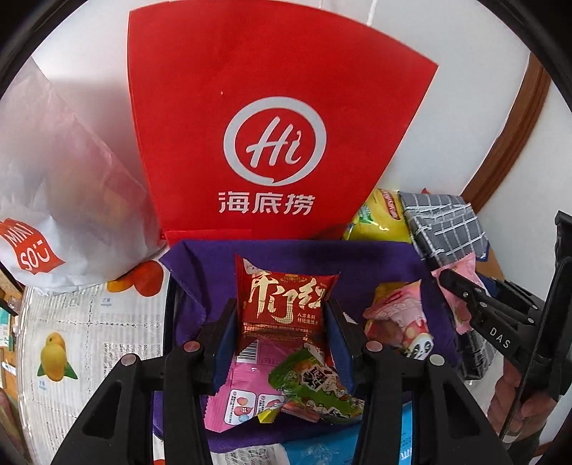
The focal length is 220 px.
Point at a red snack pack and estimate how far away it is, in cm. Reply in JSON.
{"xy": [279, 306], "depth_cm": 10.6}
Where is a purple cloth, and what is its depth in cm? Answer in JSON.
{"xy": [201, 265], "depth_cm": 24.0}
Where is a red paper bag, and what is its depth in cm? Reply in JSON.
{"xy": [272, 113], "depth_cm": 13.9}
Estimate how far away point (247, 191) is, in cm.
19.8
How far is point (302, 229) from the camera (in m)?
0.251
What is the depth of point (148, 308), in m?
0.208
